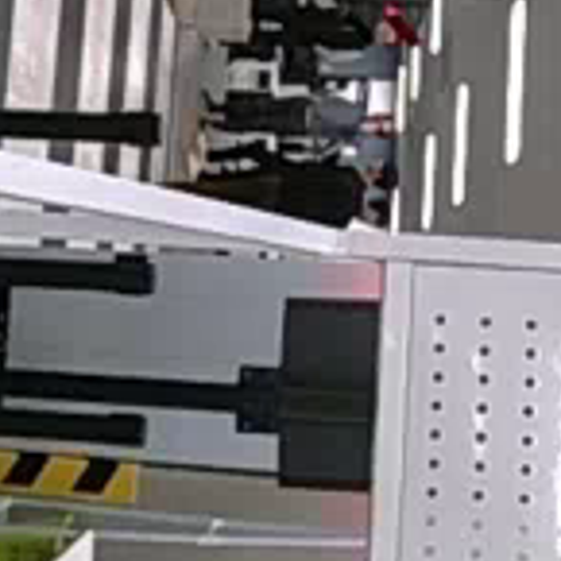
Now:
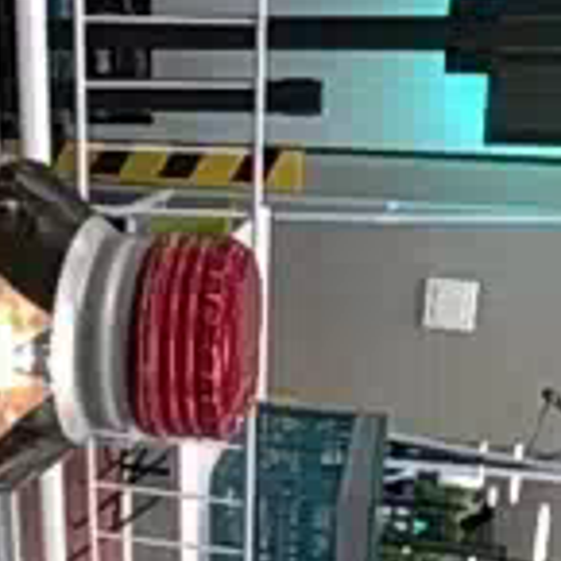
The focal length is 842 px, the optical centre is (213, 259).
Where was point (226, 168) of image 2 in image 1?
[68, 476]
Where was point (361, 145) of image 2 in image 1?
[192, 461]
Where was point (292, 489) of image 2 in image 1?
out of view
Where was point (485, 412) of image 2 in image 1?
out of view
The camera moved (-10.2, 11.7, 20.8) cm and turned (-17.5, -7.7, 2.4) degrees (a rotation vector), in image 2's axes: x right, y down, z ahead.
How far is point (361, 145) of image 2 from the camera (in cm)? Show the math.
Same point in image 1: (192, 461)
Lens distortion: small
With the camera's turn undone = (192, 461) rotated by (17.5, 7.7, -2.4) degrees = (308, 198)
Parallax in x = 308 - 361 = -53 px
Pixels from centre = 308 - 213 = 95 px
Depth = (focal length × move right - pixels from centre × move ahead) / parallax = (842 × (-10.2) - 95 × 20.8) / (-53) = (-8588.4 - 1976) / (-53) = -10564.4 / (-53) = 199.3 cm
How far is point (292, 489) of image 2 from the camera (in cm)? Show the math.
Same point in image 1: out of view, so can't triangulate
Estimated depth ≈ 127.1 cm
